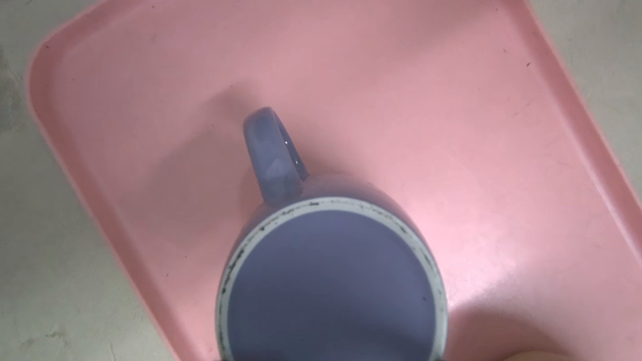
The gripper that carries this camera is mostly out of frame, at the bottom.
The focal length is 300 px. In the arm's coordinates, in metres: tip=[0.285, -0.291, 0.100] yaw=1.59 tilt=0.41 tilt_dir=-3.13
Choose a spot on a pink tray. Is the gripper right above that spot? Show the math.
Pink tray: at (369, 26)
Going straight down, the gripper lands at: (327, 352)
Gap right in the picture ≈ 0.027 m
Gap up in the picture ≈ 0.132 m
Picture right, in the arm's axes = (cos(yaw), sin(yaw)) = (cos(1.59), sin(1.59)) = (-0.019, 1.000)
Picture up, in the arm's axes = (-sin(yaw), cos(yaw)) = (-1.000, -0.019)
Move = gap right × picture right + gap up × picture up = 0.027 × (-0.019, 1.000) + 0.132 × (-1.000, -0.019) = (-0.133, 0.024) m
Target = tip + move = (0.285, -0.291) + (-0.133, 0.024) = (0.152, -0.267) m
Length of the move = √((-0.133)² + 0.024²) = 0.135 m
Lined up (within 0.02 m)? 0.135 ≥ 0.02, so no
